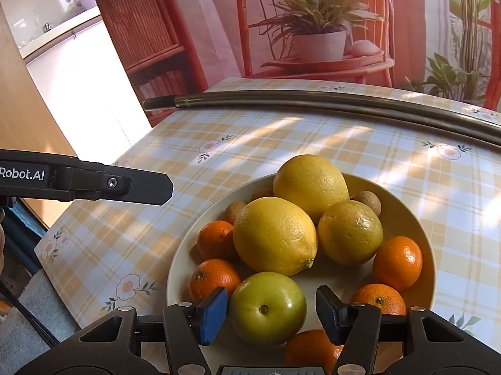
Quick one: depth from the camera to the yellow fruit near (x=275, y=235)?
The depth is 17.2 cm.
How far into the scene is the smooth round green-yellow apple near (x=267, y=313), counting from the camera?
I'd estimate 12.9 cm.
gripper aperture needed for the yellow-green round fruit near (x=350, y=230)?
About 4.3 cm across.
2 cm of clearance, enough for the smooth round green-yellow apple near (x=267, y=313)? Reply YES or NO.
NO
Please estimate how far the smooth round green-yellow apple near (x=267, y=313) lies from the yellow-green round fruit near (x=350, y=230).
It comes to 7.8 cm.
